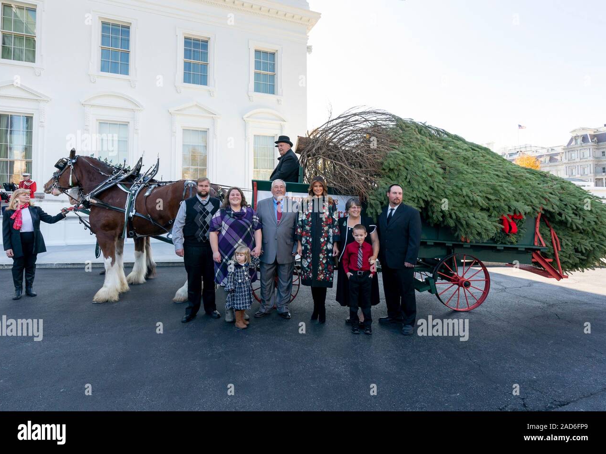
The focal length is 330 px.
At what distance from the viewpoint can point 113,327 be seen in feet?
14.6

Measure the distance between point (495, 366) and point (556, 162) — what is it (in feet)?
266

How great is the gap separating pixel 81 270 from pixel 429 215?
27.2 feet

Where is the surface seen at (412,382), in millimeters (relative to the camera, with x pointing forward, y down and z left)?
(3113, 1455, -1025)

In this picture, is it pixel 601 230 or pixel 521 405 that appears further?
pixel 601 230

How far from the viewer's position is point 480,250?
4.94 m

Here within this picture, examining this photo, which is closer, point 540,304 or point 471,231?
point 471,231

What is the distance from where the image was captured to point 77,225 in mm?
11390

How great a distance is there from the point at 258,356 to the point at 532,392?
8.58 ft

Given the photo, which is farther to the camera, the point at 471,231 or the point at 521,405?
the point at 471,231

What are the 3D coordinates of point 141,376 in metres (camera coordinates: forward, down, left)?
(3.15, 1.42, 1.54)

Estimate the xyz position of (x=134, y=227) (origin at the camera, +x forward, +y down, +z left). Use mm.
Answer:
(5887, 1, 3000)

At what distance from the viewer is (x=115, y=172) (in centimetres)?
632

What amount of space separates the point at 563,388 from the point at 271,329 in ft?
10.3

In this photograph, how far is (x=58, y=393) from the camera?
112 inches

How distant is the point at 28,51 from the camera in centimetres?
1181

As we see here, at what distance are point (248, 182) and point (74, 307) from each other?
941cm

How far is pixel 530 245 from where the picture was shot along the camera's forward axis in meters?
4.81

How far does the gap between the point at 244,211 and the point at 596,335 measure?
501cm

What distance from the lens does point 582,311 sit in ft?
18.0

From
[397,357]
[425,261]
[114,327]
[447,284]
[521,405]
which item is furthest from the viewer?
[447,284]

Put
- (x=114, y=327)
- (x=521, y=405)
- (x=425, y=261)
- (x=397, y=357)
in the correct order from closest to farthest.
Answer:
(x=521, y=405) → (x=397, y=357) → (x=114, y=327) → (x=425, y=261)

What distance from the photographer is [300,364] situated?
345 centimetres
